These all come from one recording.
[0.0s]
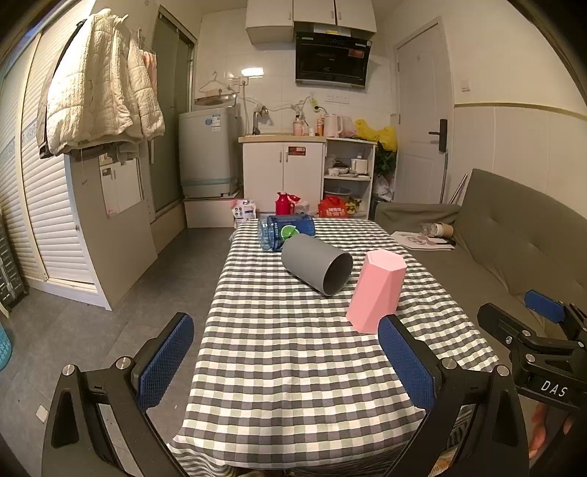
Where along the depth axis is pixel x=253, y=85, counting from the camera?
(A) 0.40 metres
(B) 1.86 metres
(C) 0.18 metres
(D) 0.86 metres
B
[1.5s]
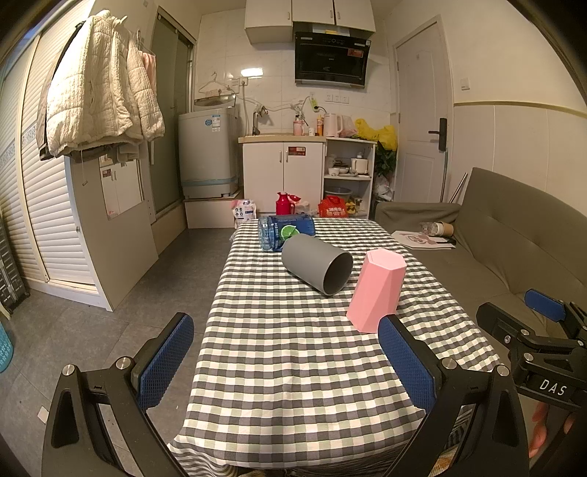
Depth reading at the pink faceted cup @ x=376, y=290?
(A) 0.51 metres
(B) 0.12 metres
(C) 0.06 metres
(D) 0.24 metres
D
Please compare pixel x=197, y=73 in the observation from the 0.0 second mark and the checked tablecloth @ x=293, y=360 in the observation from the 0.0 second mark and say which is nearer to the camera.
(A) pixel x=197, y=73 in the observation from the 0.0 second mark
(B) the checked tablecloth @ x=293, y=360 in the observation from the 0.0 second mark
B
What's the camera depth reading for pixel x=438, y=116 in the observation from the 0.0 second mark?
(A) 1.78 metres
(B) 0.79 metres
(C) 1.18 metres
C
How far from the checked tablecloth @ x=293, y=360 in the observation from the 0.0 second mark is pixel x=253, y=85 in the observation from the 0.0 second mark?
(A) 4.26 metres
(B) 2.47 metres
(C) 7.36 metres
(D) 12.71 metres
B
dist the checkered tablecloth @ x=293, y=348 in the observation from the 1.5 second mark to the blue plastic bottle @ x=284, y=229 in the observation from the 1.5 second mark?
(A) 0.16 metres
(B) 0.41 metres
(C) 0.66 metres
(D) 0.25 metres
D
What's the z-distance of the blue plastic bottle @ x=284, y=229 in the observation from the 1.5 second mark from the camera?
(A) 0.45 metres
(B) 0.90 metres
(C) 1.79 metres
A
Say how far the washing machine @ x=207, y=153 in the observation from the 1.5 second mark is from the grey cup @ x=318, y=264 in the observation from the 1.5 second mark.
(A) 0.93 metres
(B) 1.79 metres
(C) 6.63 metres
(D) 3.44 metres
B
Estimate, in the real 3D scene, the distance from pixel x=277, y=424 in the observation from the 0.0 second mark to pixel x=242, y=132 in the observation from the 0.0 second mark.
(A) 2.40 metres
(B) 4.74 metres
A
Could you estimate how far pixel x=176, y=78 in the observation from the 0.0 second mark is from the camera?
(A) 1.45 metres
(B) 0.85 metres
A
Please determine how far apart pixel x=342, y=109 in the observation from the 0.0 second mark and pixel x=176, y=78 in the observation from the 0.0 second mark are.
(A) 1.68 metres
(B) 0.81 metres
A
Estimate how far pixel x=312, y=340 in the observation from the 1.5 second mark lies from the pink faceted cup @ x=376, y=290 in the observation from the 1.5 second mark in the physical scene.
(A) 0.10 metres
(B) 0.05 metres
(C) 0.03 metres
A
